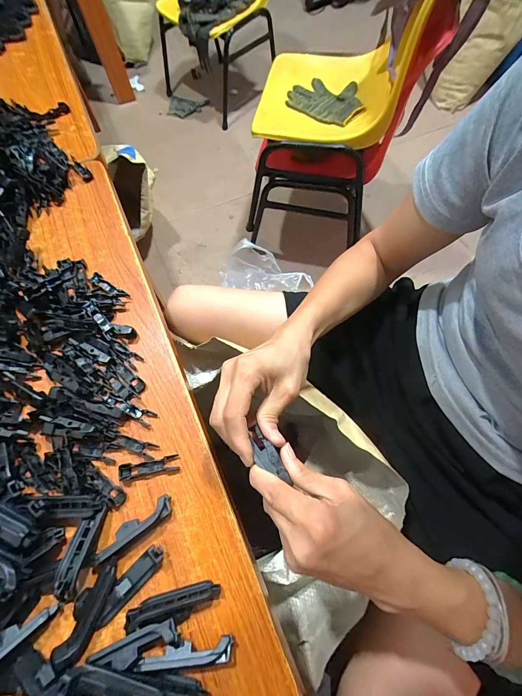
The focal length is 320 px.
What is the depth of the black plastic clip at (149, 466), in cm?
29.7
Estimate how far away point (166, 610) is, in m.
0.245
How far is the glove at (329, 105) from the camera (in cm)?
84.8
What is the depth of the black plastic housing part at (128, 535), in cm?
27.4
